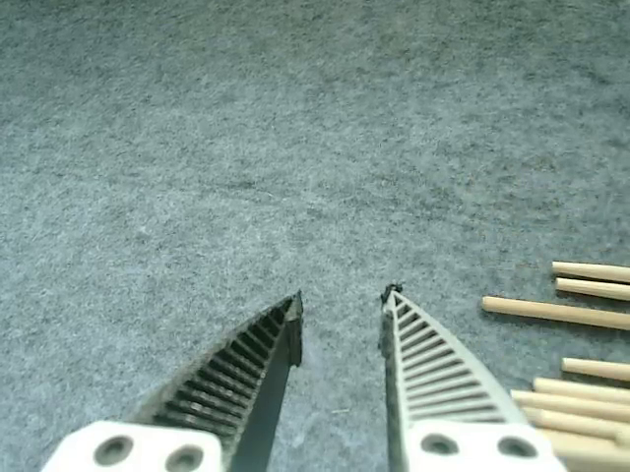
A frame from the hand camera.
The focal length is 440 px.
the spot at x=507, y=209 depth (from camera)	19.5 centimeters
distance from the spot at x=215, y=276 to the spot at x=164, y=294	2.5 centimeters
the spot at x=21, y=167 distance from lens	26.8 centimeters
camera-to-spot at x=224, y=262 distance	20.9 centimeters
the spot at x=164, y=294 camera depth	20.6 centimeters
